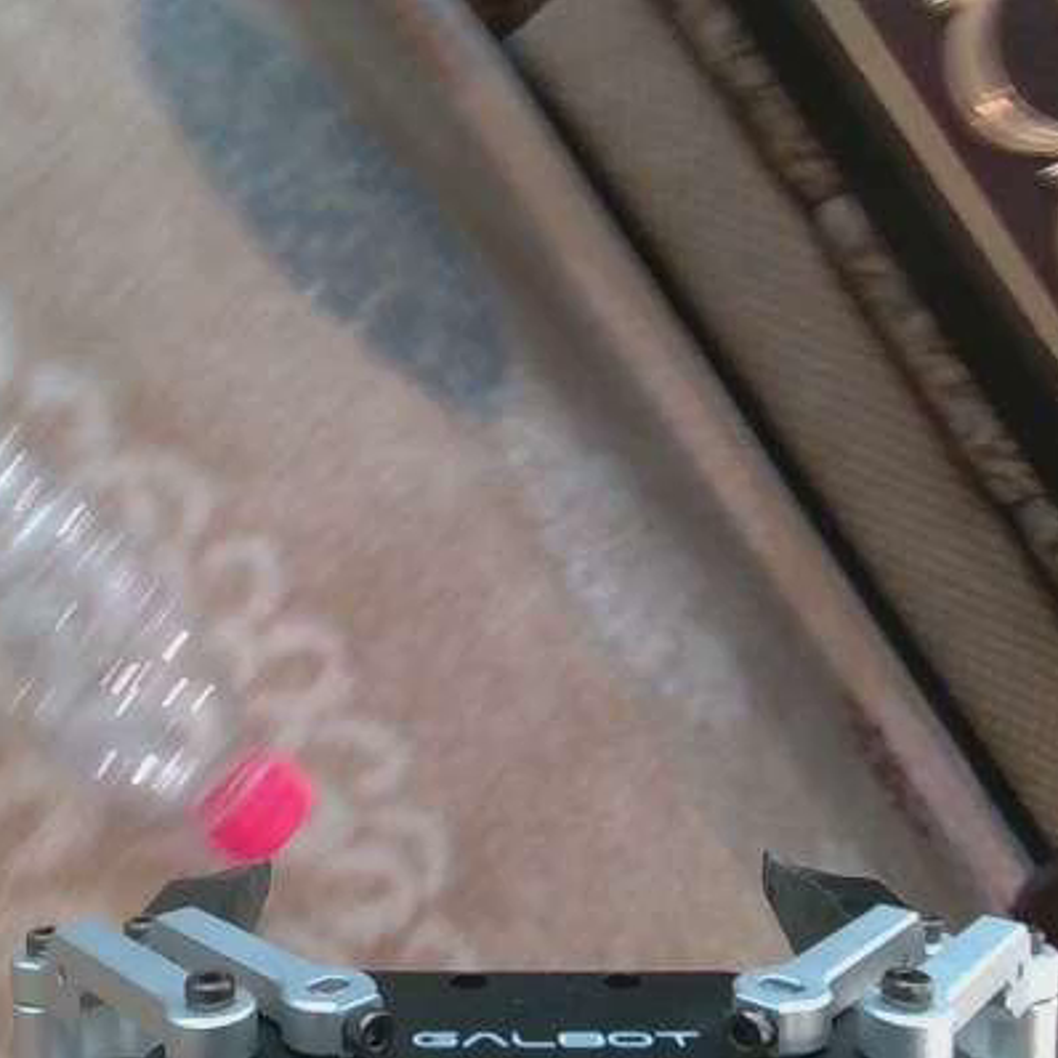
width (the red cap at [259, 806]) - 3.3 cm
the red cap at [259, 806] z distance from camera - 29.0 cm
